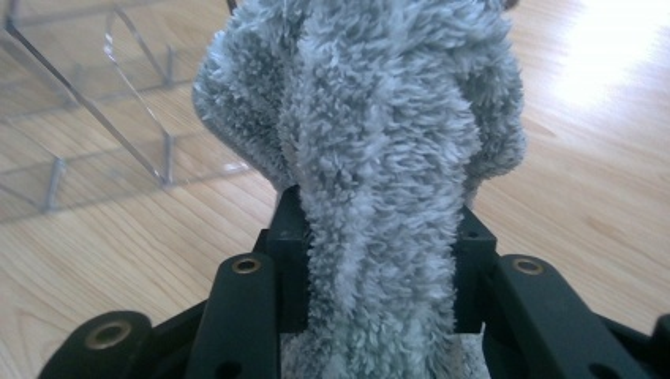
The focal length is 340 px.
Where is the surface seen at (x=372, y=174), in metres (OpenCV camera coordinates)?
(0.008, -0.003, 0.070)

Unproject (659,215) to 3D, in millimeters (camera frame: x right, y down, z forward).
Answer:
(193, 16, 203)

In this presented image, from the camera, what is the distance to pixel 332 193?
7.4 cm

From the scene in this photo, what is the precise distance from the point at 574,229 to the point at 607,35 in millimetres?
191

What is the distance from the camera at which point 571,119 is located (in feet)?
0.794

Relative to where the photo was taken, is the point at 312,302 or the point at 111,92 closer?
the point at 312,302

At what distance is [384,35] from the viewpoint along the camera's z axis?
2.68 inches

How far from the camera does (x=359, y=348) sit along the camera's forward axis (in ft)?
0.243

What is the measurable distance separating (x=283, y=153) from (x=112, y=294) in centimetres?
17.4

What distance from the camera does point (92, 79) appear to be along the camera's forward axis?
291 millimetres

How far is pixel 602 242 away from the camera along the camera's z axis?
19.7 cm

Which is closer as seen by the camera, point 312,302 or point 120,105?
point 312,302

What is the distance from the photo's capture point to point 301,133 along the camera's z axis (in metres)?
0.076

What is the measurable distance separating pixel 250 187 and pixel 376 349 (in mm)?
172

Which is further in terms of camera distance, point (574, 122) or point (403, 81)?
point (574, 122)

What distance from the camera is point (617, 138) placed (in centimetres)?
23.2

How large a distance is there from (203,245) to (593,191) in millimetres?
244
